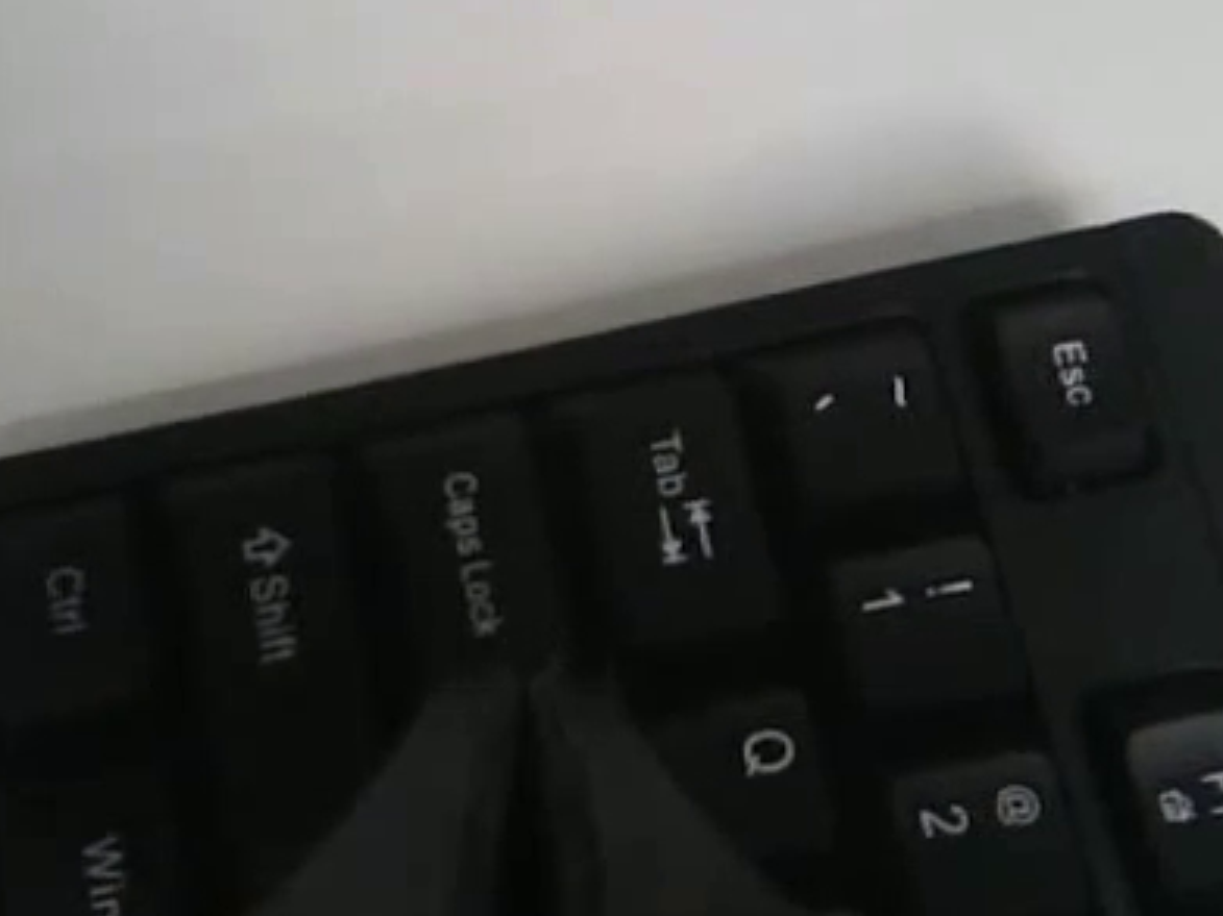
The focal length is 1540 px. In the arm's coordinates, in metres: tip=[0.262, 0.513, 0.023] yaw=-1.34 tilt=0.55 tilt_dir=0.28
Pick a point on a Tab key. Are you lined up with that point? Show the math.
Tab key: pixel (674, 498)
Where the gripper would land: (521, 832)
Gap right in the picture ~ 0.013 m
Gap up in the picture ~ 0.031 m
Picture right, in the arm's axes = (cos(yaw), sin(yaw)) = (cos(-1.34), sin(-1.34)) = (0.229, -0.973)
Picture up, in the arm's axes = (-sin(yaw), cos(yaw)) = (0.973, 0.229)
Move = gap right * picture right + gap up * picture up = 0.013 * (0.229, -0.973) + 0.031 * (0.973, 0.229) = (0.033, -0.006) m
Target = tip + move = (0.262, 0.513) + (0.033, -0.006) = (0.295, 0.507) m
Length of the move = sqrt(0.033**2 + (-0.006)**2) = 0.034 m
Lined up (within 0.02 m)? 0.034 >= 0.02, so no
